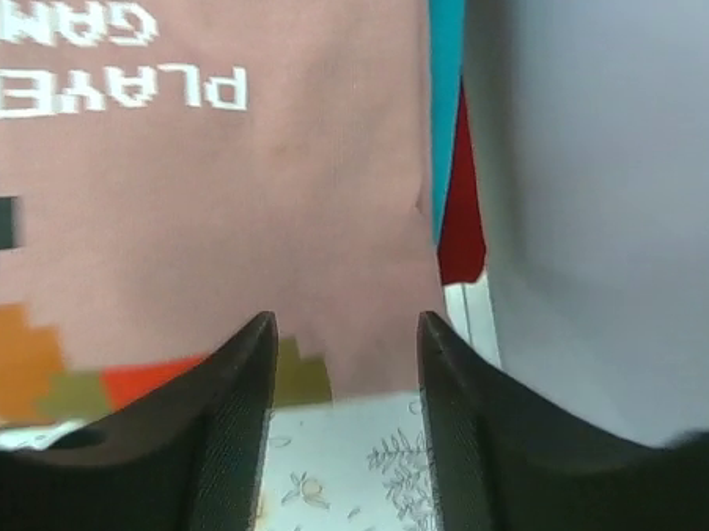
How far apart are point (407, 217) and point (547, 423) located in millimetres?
124

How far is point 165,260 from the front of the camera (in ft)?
0.595

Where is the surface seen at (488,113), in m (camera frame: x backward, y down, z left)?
(-0.236, -0.058, -0.051)

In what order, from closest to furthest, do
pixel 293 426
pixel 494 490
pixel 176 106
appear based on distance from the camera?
pixel 494 490
pixel 176 106
pixel 293 426

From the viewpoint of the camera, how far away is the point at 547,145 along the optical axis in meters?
0.198

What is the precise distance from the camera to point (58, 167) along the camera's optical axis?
175 mm

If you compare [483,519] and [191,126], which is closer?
[483,519]

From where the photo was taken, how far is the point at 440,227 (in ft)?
0.740

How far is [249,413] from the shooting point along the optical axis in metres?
0.108

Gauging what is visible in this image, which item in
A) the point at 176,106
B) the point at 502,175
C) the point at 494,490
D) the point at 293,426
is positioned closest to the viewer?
the point at 494,490

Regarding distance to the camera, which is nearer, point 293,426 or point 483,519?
point 483,519

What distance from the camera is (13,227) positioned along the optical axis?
0.173 meters

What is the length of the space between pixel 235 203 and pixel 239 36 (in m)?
0.051

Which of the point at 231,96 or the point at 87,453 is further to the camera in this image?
the point at 231,96

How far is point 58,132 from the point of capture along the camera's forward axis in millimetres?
175

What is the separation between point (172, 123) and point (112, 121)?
17mm

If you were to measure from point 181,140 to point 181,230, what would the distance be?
2.7cm

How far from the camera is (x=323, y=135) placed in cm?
18.9

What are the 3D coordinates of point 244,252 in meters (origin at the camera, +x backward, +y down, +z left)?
(-0.188, -0.004, 0.033)

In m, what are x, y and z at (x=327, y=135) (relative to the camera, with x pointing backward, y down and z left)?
(-0.189, -0.040, 0.008)

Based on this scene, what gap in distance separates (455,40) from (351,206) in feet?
0.251

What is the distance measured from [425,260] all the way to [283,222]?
48 millimetres

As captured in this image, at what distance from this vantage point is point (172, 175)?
18.2 centimetres
